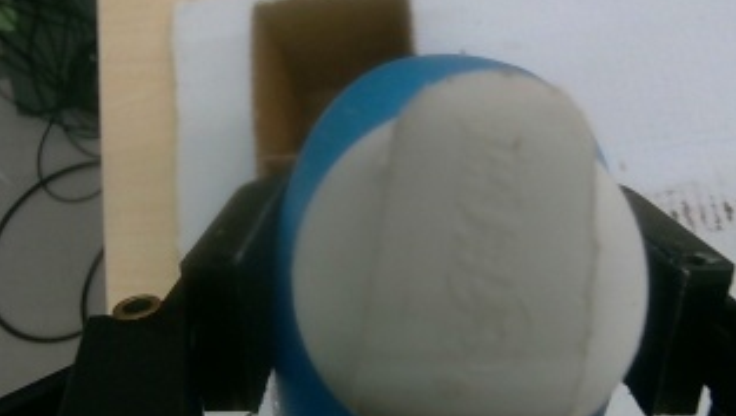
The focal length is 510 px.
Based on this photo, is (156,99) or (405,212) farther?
(156,99)

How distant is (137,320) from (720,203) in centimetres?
48.8

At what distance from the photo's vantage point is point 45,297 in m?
1.23

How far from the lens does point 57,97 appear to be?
122.2 centimetres

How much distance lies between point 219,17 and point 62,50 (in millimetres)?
949

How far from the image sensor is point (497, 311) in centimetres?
6.1

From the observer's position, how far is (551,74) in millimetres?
453

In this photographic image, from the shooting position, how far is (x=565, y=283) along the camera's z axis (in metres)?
0.06

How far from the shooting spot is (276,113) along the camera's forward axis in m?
0.35

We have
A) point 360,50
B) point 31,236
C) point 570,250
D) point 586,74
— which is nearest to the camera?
point 570,250

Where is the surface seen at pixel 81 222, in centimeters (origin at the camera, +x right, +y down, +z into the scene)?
(-68.7, 3.3, 123.7)

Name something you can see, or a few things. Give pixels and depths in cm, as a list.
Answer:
- carton [330,62]: 40.4 cm
- bottle [459,287]: 6.2 cm

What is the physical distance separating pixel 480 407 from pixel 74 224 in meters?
1.38

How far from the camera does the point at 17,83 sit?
124.0 centimetres

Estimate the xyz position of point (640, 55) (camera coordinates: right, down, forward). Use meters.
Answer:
(0.245, -0.138, 0.446)

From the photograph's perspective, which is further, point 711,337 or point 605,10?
point 605,10

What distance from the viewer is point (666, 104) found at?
439mm

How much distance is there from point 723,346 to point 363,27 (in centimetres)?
31.8
